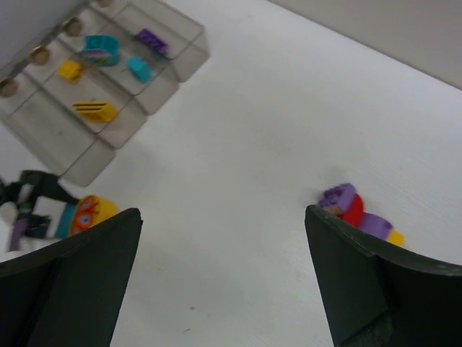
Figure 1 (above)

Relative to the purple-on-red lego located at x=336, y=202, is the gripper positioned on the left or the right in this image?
left
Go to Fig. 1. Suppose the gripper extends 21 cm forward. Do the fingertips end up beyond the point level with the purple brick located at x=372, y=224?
yes
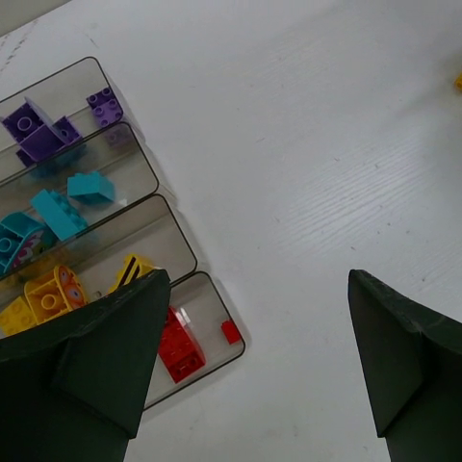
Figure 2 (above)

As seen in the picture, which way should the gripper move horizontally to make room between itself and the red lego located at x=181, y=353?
right
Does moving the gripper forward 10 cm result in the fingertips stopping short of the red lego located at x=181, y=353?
no
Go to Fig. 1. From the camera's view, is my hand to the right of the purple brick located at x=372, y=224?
no
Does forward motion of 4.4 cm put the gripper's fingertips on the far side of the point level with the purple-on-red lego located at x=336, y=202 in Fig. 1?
no
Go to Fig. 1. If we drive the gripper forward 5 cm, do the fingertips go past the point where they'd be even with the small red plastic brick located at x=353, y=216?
no
